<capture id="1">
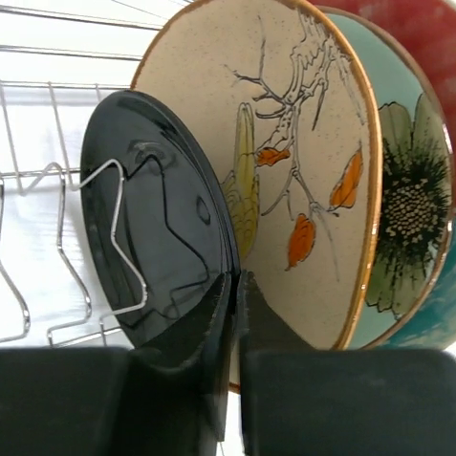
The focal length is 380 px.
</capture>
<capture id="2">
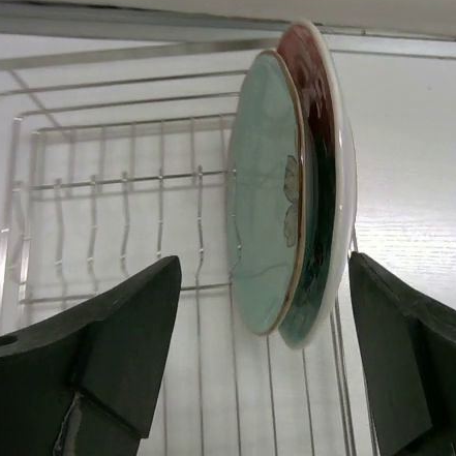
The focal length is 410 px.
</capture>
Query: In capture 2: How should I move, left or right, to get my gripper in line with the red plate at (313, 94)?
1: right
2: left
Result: 1
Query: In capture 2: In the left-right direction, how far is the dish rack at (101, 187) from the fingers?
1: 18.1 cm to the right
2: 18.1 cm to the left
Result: 2
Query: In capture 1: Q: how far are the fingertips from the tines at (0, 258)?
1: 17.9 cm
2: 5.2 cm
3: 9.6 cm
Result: 1
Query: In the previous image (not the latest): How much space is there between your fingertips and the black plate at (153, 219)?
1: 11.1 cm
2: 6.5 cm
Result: 2
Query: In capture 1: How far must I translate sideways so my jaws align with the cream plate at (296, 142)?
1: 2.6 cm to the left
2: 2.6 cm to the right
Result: 2
